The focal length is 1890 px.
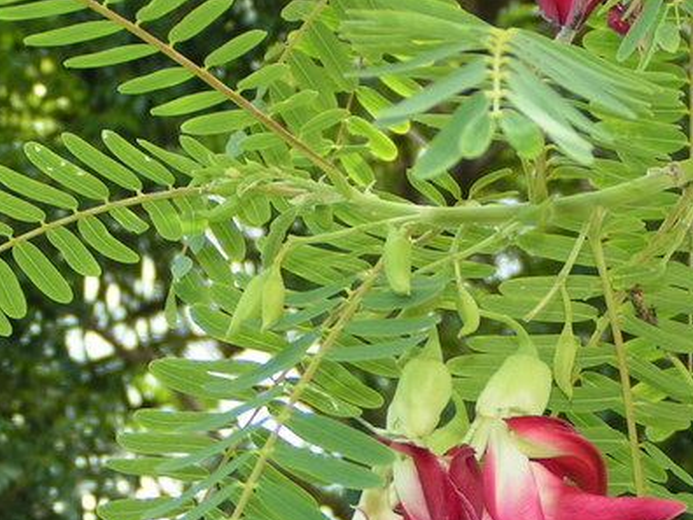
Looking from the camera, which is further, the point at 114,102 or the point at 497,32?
the point at 114,102

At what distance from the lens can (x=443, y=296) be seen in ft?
2.22

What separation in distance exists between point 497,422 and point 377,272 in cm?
8

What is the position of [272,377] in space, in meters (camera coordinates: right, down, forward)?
(-0.02, 0.04, 0.63)

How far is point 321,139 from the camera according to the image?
29.5 inches

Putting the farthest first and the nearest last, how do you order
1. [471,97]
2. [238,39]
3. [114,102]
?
1. [114,102]
2. [238,39]
3. [471,97]

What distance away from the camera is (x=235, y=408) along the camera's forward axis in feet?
2.00

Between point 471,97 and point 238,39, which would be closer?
point 471,97

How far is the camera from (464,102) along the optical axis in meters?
0.45

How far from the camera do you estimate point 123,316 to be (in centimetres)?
257

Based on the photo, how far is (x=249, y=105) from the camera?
2.16 ft

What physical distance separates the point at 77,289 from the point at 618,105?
1.87 m

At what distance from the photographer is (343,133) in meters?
0.79

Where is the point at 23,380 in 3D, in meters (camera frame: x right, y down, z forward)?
(-0.40, 0.15, 2.38)

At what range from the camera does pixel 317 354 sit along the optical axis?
617 millimetres

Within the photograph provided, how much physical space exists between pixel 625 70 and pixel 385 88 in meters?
0.37

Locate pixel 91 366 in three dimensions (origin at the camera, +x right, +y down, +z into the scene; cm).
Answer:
(-33, 14, 247)

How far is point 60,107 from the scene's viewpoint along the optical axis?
8.49 feet

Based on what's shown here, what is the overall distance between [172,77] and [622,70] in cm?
19

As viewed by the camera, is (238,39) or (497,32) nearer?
(497,32)

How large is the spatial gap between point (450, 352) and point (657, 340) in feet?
5.05

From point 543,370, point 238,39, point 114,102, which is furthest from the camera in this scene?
point 114,102

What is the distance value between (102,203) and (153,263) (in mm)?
1681
